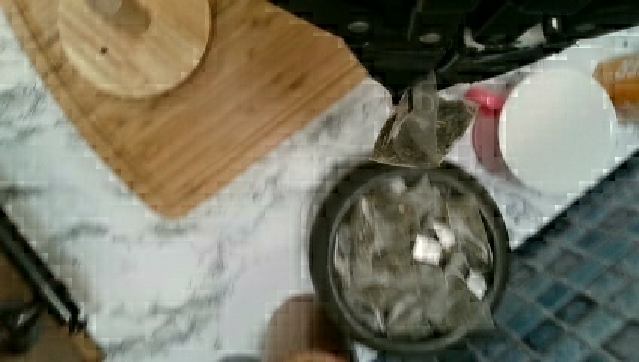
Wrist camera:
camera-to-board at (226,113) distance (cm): 47
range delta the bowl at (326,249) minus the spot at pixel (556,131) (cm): -6
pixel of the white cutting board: can't see any white cutting board
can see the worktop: yes
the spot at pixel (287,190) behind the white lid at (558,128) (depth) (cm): 8
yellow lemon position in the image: can't see any yellow lemon
